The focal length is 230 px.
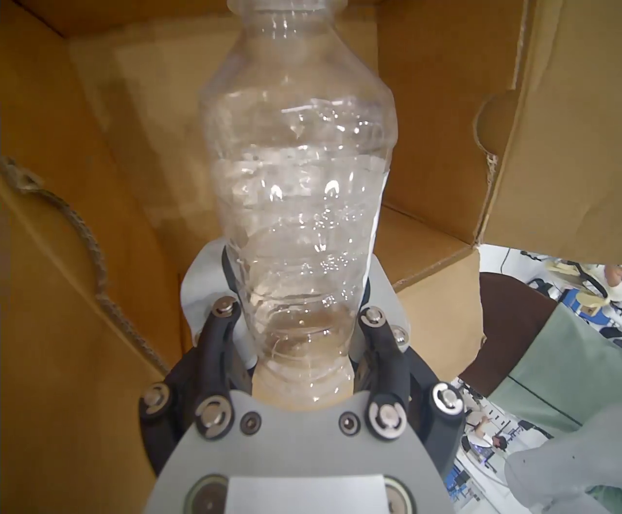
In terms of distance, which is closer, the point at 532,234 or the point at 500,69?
the point at 500,69

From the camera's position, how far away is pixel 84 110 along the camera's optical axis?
15.9 centimetres

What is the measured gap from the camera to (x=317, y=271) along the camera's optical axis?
8.8cm

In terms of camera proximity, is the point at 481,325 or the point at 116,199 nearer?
the point at 116,199

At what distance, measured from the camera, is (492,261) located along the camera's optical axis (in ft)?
6.989

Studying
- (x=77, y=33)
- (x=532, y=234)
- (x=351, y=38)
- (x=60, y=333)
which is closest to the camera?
(x=60, y=333)

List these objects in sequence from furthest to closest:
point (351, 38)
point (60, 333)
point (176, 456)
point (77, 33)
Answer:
point (351, 38) > point (77, 33) > point (60, 333) > point (176, 456)

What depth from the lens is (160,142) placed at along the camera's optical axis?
8.24 inches

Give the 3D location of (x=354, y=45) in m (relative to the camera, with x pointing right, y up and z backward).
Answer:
(0.057, 0.236, -0.241)

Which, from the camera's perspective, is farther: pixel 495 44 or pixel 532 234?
pixel 532 234

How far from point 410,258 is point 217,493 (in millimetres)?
228

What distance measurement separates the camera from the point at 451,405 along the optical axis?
0.067 metres

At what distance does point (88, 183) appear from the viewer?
0.131m

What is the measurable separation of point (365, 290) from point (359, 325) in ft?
0.062

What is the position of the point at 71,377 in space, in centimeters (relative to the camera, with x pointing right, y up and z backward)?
(-8.0, -4.1, -7.4)

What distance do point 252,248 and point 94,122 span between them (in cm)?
20.1

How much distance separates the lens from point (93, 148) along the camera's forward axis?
0.506 ft

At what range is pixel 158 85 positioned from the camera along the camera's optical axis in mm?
189

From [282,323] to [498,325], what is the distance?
0.928 metres

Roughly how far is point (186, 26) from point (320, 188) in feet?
0.735

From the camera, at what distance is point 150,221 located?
23.4 centimetres

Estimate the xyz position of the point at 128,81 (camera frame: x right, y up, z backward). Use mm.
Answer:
(-145, 148, -178)

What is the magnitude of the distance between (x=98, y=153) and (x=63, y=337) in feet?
0.497
